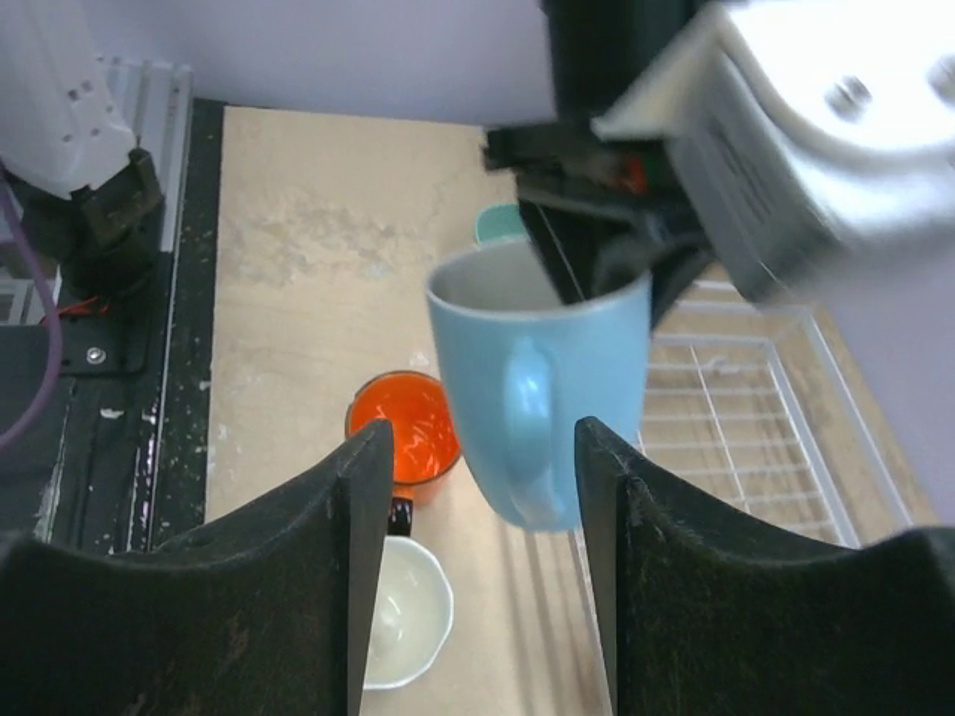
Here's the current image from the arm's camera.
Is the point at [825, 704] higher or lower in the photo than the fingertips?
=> lower
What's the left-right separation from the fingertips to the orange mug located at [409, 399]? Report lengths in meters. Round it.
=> left 0.06 meters
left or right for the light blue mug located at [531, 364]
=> right
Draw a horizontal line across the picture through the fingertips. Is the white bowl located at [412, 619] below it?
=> yes
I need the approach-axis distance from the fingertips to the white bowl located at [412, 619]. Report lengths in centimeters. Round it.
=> about 3 centimeters
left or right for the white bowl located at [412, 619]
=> left
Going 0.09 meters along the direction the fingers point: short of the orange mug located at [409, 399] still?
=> yes
